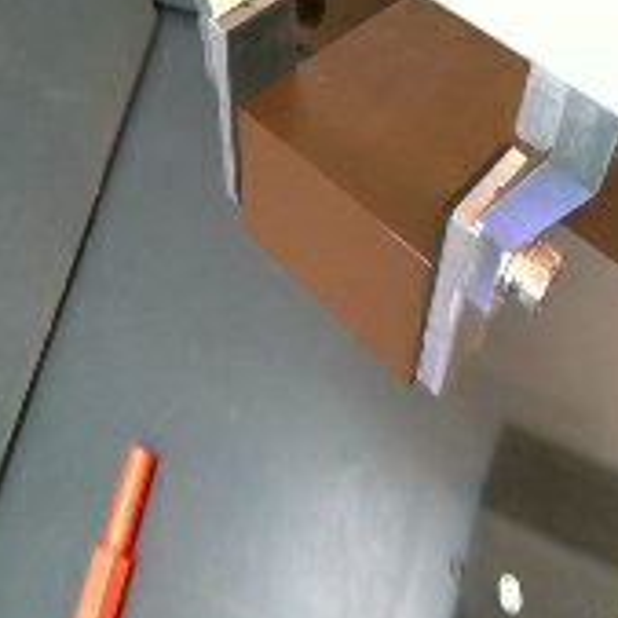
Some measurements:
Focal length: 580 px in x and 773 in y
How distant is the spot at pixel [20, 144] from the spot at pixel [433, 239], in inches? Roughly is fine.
I get 12 in.

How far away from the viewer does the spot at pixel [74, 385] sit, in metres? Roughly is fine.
Depth: 0.36 m.

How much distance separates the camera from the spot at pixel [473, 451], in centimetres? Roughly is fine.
It's about 30 cm away.

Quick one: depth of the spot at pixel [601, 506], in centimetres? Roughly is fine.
It's roughly 26 cm from the lens.

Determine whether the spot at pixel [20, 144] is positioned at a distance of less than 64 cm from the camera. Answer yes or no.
Yes.

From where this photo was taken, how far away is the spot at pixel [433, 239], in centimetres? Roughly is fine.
12 cm from the camera.

